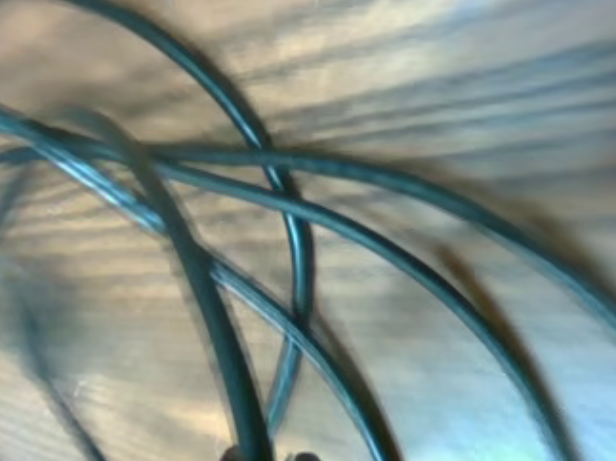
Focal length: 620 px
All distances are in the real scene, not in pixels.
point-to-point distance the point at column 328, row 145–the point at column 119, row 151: 6.7 centimeters.
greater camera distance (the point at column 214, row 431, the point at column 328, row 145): The point at column 214, row 431.
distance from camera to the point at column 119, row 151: 17.8 centimeters.
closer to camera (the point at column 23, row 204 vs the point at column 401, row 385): The point at column 401, row 385.
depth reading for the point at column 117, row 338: 19.8 centimeters.
